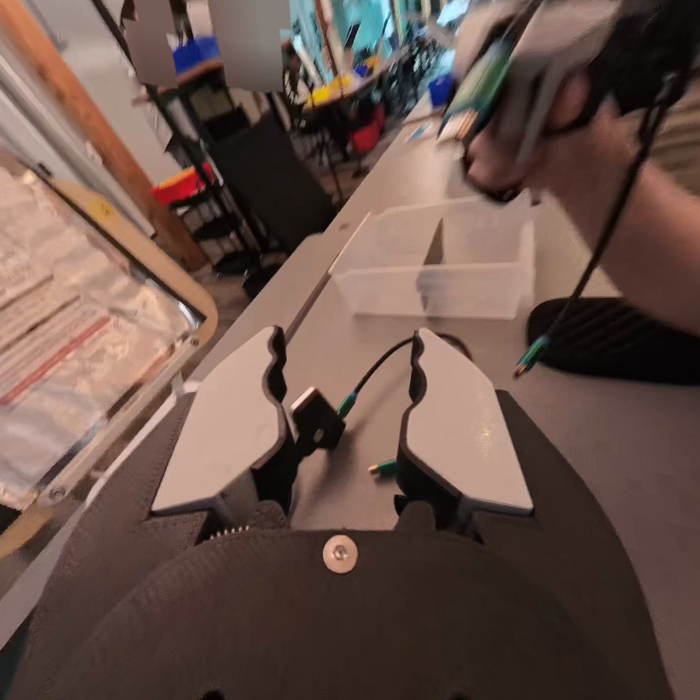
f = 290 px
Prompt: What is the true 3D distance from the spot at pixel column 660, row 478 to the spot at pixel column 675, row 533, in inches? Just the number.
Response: 1.7

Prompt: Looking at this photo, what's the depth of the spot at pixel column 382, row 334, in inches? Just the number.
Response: 19.3

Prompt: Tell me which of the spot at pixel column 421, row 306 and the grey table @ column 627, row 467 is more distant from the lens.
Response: spot at pixel column 421, row 306

